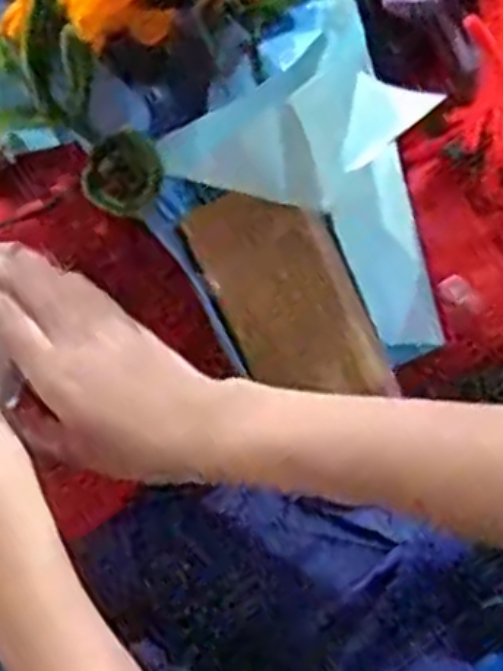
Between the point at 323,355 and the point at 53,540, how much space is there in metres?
0.16

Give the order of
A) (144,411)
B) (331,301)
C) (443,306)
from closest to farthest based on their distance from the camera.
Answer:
(144,411) → (331,301) → (443,306)

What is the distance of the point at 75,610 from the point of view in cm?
40.5

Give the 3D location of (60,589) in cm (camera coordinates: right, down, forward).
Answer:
(-7.6, 10.1, 40.8)

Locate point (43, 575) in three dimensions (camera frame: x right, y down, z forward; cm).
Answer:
(-8.3, 9.5, 40.7)

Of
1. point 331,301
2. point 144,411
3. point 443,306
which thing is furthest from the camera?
point 443,306

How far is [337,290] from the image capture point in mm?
485

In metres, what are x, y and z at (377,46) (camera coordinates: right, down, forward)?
(0.070, -0.160, 0.549)

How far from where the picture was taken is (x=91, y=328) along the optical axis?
18.15 inches

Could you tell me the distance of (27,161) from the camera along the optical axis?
56.0 cm

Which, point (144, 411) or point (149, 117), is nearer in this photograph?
point (144, 411)

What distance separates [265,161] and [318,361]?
0.10 m

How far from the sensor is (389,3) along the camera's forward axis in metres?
0.55

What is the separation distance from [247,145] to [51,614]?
22.2cm

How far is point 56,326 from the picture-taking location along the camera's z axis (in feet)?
1.50

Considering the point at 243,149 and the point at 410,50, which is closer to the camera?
the point at 243,149

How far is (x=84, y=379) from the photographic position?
17.49 inches

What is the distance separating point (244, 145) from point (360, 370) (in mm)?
122

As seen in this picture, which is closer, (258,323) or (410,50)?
(258,323)

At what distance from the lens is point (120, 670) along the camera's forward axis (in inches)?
15.75

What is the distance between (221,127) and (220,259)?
0.07 meters

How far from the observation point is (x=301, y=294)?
0.49m
